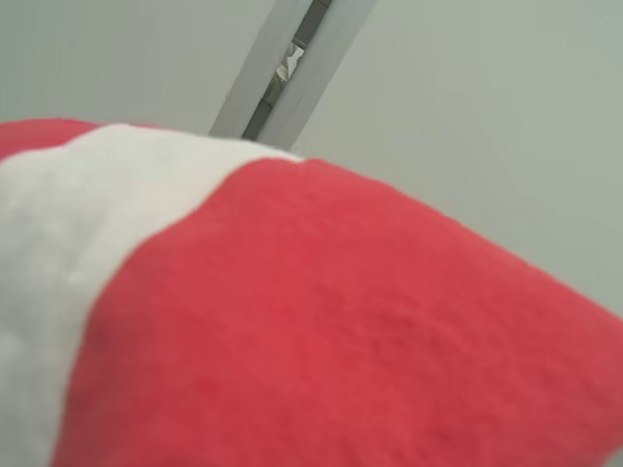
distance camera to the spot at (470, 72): 58.7 centimeters
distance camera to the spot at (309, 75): 54.9 centimeters
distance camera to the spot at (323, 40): 53.6 centimeters
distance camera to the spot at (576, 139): 66.7 centimeters
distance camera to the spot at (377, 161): 61.0 centimeters
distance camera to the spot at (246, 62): 52.5 centimeters
